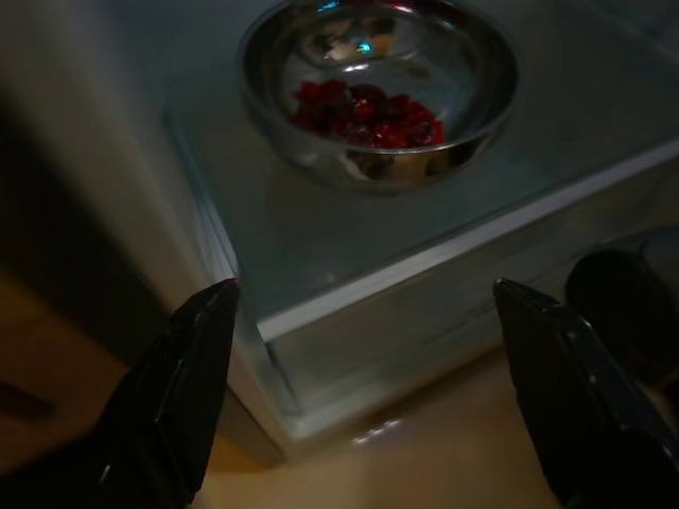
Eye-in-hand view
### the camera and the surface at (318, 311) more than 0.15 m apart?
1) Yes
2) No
1

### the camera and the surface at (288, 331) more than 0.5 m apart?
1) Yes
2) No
2

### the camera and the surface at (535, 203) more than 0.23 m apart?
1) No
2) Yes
2

